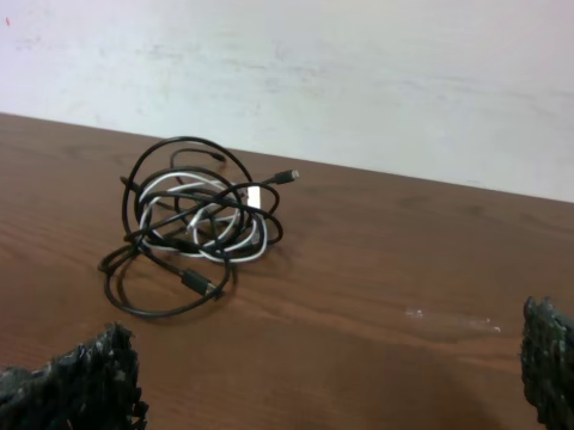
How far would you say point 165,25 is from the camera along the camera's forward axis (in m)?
0.61

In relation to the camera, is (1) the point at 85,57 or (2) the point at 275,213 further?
(1) the point at 85,57

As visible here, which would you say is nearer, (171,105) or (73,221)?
(73,221)

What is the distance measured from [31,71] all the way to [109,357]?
0.82 m

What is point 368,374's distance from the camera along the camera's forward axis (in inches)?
11.48

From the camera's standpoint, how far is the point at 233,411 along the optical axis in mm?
267

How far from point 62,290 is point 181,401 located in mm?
171

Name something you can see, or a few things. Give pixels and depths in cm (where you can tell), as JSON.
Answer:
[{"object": "cables", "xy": [197, 227]}, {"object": "white wall", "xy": [419, 72], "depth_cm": 52.9}]

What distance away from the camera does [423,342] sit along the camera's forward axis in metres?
0.32

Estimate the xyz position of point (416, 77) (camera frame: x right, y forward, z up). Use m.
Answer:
(0.184, 0.532, 0.195)

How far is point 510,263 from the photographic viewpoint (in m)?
0.41

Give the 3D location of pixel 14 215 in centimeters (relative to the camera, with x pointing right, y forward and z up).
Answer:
(-31.5, 47.5, -0.1)

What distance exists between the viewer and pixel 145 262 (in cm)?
40.5

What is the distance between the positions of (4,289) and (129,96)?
421 millimetres

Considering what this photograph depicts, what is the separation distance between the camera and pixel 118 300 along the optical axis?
35.7 centimetres

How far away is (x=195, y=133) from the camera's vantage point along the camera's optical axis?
2.244 feet

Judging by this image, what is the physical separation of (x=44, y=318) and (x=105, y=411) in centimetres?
30.3

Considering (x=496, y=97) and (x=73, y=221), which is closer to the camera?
(x=73, y=221)
